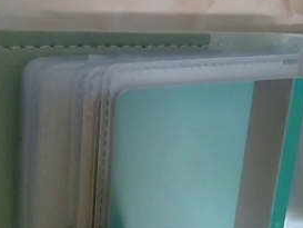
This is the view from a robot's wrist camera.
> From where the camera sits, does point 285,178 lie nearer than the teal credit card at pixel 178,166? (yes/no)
No
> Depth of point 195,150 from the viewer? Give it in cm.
10.5 cm
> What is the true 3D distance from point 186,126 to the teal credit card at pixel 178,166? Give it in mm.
10 mm
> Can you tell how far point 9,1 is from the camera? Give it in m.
0.081 m
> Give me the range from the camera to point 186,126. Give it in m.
0.102 m
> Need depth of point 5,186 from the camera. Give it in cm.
8.9 cm
